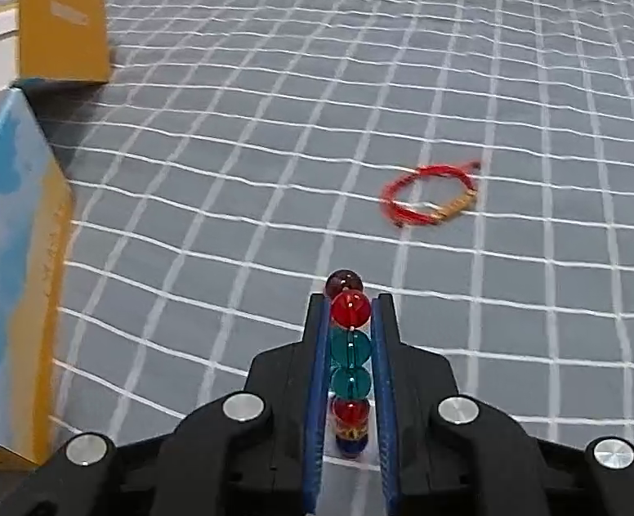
How far is the surface at (42, 144) from where the picture was taken (cm)?
Answer:
33.2
What distance is the surface at (446, 388) from the camera at (cm)?
Answer:
8.6
I'm checking: the surface at (146, 139) further than 50 cm from the camera? Reply YES or NO.
Answer:
NO
Work out how far the surface at (286, 46) is from the camera's viewpoint. In cm, please.
Answer:
50.2
